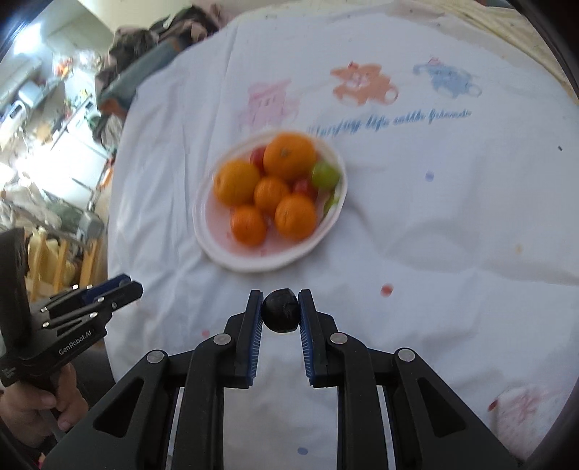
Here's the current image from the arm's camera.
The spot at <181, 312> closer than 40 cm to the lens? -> yes
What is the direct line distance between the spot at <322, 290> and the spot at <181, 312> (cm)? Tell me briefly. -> approx 17.1 cm
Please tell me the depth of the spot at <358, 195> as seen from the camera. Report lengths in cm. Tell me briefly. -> About 22.8 cm from the camera.
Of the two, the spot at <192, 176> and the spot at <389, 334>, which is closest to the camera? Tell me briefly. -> I'd say the spot at <389, 334>.
